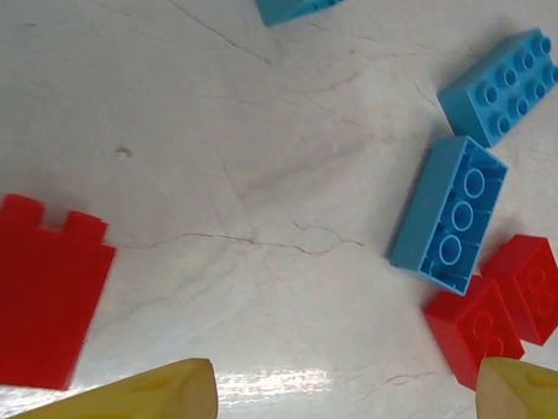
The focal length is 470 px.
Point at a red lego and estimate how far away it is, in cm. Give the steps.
Position in the image: (30, 290)
Edges: (3, 384), (47, 224)
Apparent size = √((47 - 3)² + (384 - 224)²) = 166 px
Real size ≈ 3.9 cm
Depth = focal length · real size / apparent size = 470 · 3.9 / 166 = 11.0 cm
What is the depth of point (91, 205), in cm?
14.9
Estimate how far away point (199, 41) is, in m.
0.16
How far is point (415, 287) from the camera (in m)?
0.22
